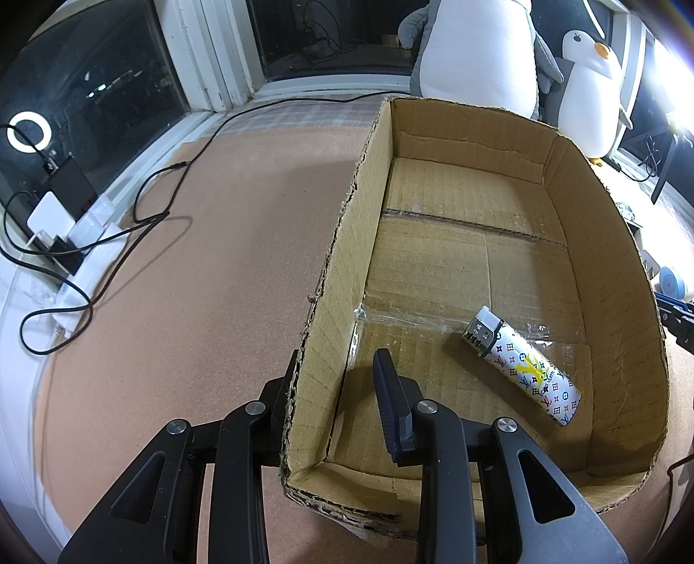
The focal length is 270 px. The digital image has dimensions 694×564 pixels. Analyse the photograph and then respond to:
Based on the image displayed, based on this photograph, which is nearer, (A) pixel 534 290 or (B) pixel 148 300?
(A) pixel 534 290

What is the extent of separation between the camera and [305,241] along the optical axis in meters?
0.184

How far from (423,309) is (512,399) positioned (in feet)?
0.236

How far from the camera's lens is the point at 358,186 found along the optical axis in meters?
0.120

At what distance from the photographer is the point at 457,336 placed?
0.435 feet

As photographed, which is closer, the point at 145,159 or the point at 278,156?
the point at 278,156

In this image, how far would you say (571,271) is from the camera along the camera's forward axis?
0.469 ft

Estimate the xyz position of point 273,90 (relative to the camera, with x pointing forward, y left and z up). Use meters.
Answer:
(0.381, 0.128, 0.367)

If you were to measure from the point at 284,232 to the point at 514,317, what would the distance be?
166mm

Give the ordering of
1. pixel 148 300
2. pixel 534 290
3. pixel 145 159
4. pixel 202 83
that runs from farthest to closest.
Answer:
pixel 202 83 > pixel 145 159 > pixel 148 300 > pixel 534 290

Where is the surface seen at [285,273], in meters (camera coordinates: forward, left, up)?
(0.171, 0.037, 0.010)

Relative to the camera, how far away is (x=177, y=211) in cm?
22.7

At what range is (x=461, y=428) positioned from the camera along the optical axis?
0.065 meters

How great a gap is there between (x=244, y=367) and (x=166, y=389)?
0.060 meters

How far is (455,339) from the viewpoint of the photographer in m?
0.132

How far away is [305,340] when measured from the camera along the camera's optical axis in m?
0.078

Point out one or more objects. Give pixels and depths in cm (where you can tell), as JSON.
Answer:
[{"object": "patterned lighter", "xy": [523, 367], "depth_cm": 10.4}, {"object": "cardboard box", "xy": [607, 243]}]

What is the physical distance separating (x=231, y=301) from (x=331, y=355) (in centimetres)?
9.3
